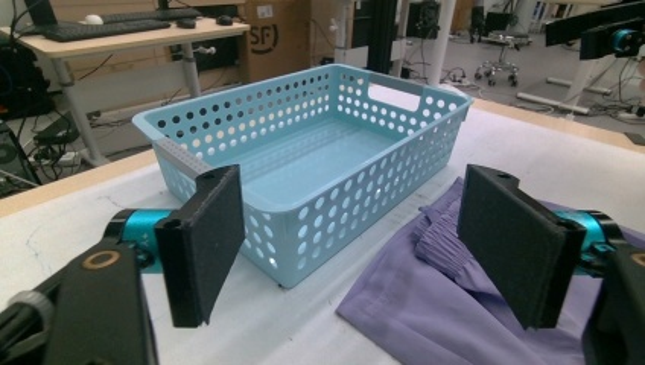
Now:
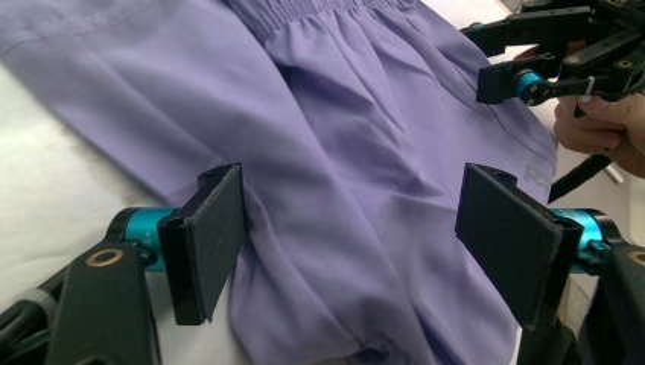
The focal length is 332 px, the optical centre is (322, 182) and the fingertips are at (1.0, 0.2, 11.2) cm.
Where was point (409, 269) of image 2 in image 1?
out of view
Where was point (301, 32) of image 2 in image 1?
[473, 269]
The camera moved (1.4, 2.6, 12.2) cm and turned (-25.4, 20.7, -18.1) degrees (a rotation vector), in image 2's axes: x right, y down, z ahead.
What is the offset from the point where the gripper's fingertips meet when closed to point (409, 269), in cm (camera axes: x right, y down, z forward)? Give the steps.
Same point in image 1: out of view, so can't triangulate
Depth ≈ 9.9 cm
Right of the camera = (x - centre x) * depth / focal length = (409 - 322) * 9.9 / 332 = 2.6 cm
Down from the camera = (y - centre y) * depth / focal length = (269 - 182) * 9.9 / 332 = 2.6 cm
From the fingertips = (right, down, depth) - fingertips = (2.6, 2.6, 9.9) - (1.0, 0.2, 11.2) = (1.6, 2.4, -1.3) cm
Between the fingers? no
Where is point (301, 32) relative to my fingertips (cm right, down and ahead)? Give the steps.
Same point in image 1: (473, 269)
Lens distortion: small
Without the rotation = (473, 269) rotated by (25.4, -20.7, 18.1) degrees = (333, 139)
Shift in y = 139 - 32 = 107 px
Pixels from centre = 139 - 182 = -43 px
Depth = (focal length * move down - pixels from centre * move ahead) / shift = (332 * 2.6 - (-43) * 12.2) / 107 = (863.2 - (-524.6)) / 107 = 1387.8 / 107 = 13.0 cm
Right of the camera = (x - centre x) * depth / focal length = (301 - 322) * 13.0 / 332 = -0.8 cm
Down from the camera = (y - centre y) * depth / focal length = (32 - 182) * 13.0 / 332 = -5.9 cm
From the fingertips = (right, down, depth) - fingertips = (-0.8, -5.9, 13.0) - (1.0, 0.2, 11.2) = (-1.8, -6.1, 1.8) cm
Between the fingers? no
